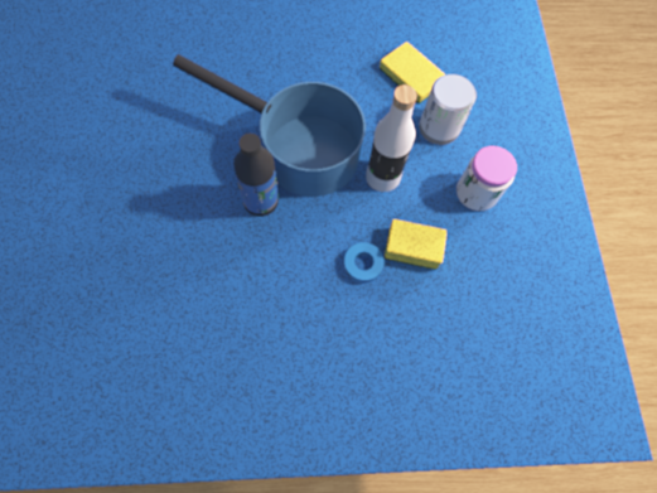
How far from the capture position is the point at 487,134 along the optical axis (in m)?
0.967

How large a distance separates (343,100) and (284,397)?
0.492 meters

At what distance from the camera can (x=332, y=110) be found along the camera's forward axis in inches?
36.77

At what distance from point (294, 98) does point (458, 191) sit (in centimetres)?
32.3

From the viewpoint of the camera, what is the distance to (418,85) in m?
0.970

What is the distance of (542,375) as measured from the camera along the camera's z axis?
0.814m

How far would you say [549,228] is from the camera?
90.3 cm

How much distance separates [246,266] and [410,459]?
382mm

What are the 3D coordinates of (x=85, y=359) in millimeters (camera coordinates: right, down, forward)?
(-367, 171, 797)

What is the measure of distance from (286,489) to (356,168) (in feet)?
3.369

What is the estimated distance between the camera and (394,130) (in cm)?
76.3

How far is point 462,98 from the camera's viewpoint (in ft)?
2.821

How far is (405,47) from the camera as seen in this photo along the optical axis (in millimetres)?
1001

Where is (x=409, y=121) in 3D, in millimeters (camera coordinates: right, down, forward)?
(116, -180, 758)

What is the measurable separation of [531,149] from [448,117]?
0.635ft

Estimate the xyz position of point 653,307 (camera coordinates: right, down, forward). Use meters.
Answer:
(1.062, 0.197, 1.743)

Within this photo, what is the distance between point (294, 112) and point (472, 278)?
42.1 centimetres

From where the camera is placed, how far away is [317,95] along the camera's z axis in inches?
35.70
